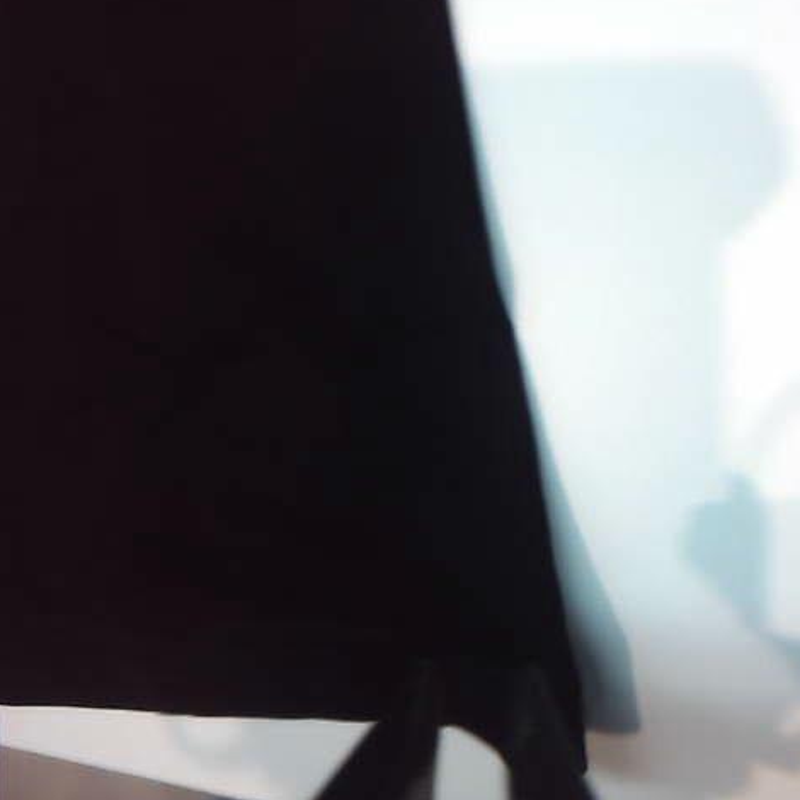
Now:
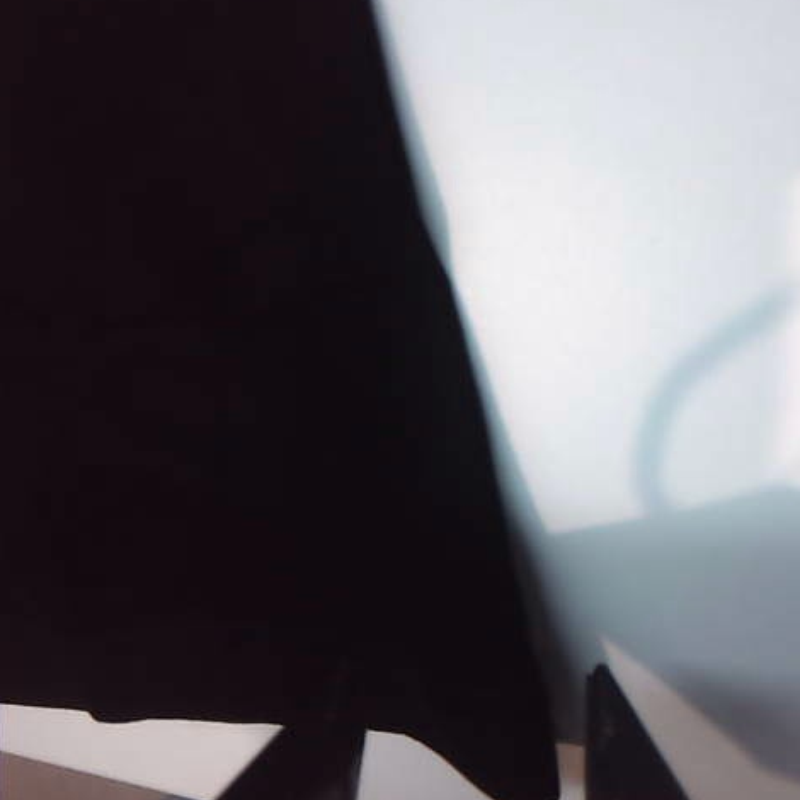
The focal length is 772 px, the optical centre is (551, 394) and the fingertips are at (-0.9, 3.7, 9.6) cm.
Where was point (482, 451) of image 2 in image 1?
[533, 468]
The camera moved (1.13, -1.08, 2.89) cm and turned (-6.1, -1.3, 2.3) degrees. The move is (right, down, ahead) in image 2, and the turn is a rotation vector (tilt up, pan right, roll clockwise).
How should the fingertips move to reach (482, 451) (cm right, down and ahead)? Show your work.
Match in image 1: (533, 468)
Lens distortion: small
Corrected for the turn = (533, 468) rotated by (6.1, 1.3, -2.3) degrees = (552, 386)
Disparity in x = 552 - 482 = 70 px
Pixels from centre = 552 - 551 = 1 px
Depth = (focal length * move right - pixels from centre * move ahead) / disparity = (772 * 1.13 - 1 * 2.89) / 70 = (872.36 - 2.89) / 70 = 869.47 / 70 = 12.4 cm
Right of the camera = (x - centre x) * depth / focal length = (482 - 551) * 12.4 / 772 = -1.1 cm
Down from the camera = (y - centre y) * depth / focal length = (451 - 394) * 12.4 / 772 = 0.9 cm
Offset = (right, down, depth) - fingertips = (-1.1, 0.9, 12.4) - (-0.9, 3.7, 9.6) = (-0.2, -2.8, 2.8) cm
Between the fingers? no
